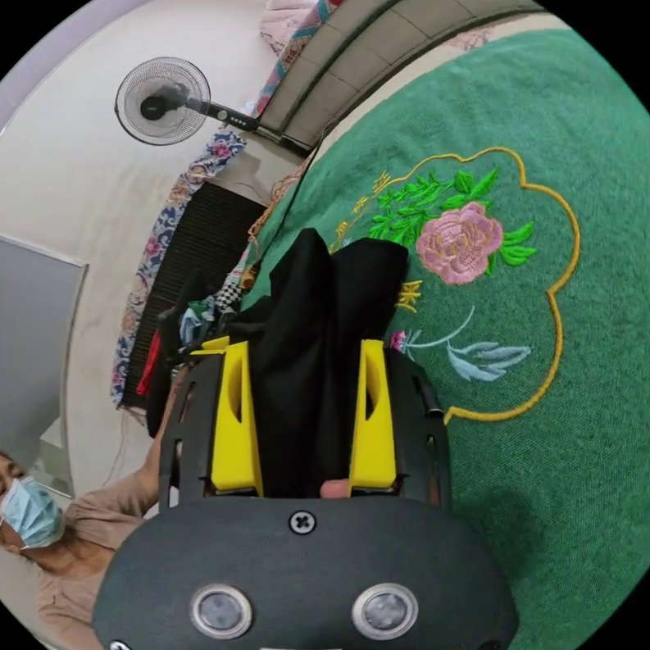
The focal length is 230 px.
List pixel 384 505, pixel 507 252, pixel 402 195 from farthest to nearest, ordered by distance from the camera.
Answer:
1. pixel 402 195
2. pixel 507 252
3. pixel 384 505

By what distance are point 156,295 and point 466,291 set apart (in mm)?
1336

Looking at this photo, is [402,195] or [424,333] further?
[402,195]

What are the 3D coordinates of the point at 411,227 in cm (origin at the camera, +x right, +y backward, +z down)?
(7.0, -17.3, -8.0)

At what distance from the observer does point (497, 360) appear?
9.5 centimetres

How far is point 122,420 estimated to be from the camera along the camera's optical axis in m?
1.07

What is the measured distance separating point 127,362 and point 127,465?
0.87 m

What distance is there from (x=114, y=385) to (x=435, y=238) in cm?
158.2

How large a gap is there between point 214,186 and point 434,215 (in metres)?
1.34

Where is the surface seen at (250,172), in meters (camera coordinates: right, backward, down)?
(-0.452, -1.251, -0.977)

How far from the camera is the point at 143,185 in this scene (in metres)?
0.98

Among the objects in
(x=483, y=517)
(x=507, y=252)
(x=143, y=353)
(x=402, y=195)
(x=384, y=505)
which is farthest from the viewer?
(x=143, y=353)

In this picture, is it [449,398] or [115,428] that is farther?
[115,428]

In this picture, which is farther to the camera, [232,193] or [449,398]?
[232,193]

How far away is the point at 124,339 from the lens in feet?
3.18

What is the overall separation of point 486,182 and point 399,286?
0.10 meters

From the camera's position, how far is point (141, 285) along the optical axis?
97.8 centimetres

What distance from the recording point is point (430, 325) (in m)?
0.13

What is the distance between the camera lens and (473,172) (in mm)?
134

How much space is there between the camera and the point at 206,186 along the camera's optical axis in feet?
3.46

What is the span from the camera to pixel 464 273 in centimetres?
12.5

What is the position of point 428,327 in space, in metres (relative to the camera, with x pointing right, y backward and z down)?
(0.064, -0.135, 0.001)

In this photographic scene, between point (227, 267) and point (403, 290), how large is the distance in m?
1.21
